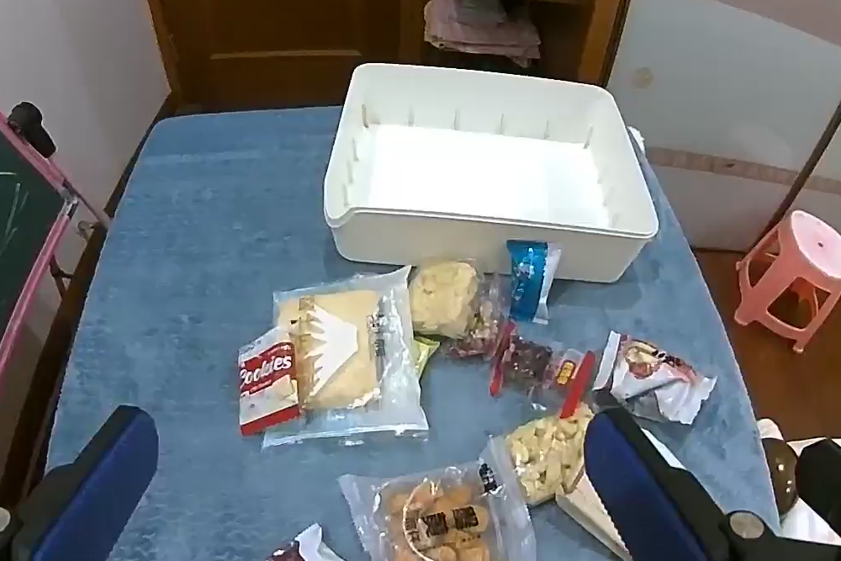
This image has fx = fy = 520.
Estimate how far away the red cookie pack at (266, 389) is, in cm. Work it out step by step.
Actual span ≈ 7.6 cm
Endpoints: (261, 336), (271, 427)
Span in the image = √((271 − 261)² + (427 − 336)²) = 92 px
Depth = focal length × actual span ÷ span in the image = 520 × 7.6 ÷ 92 = 43.0 cm
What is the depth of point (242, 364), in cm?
42.9
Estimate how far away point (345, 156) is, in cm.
54.3
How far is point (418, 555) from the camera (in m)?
0.315
